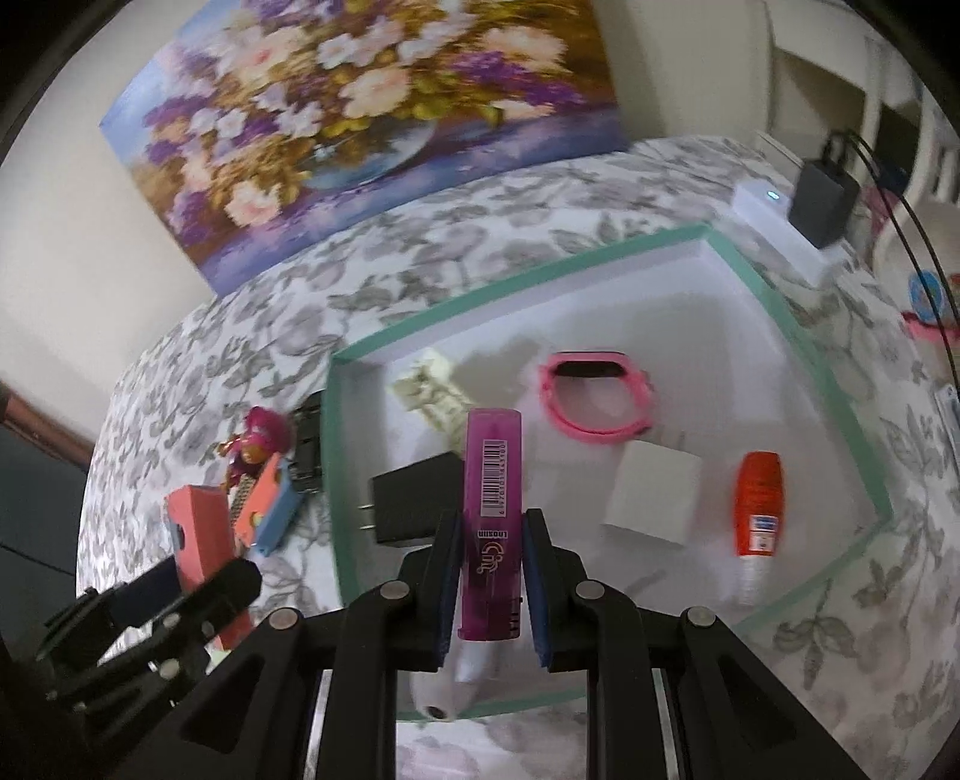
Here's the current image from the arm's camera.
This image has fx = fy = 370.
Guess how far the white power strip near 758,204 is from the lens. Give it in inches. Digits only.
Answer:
8.2
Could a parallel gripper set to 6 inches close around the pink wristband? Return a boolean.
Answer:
True
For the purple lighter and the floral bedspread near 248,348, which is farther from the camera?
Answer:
floral bedspread
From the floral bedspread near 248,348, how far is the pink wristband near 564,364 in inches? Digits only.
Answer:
13.4
